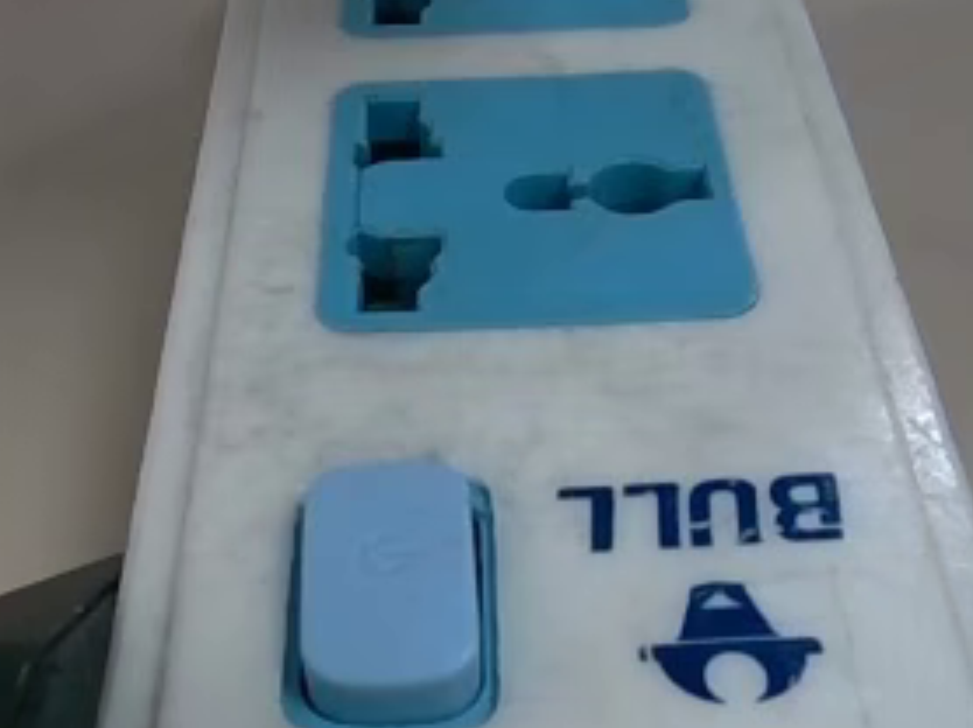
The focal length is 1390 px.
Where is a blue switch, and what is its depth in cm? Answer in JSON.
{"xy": [386, 614], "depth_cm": 7.7}
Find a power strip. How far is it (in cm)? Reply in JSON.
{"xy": [572, 719], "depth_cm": 7.6}
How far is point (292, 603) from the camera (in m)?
0.082
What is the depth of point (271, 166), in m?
0.113
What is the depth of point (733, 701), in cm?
7.6
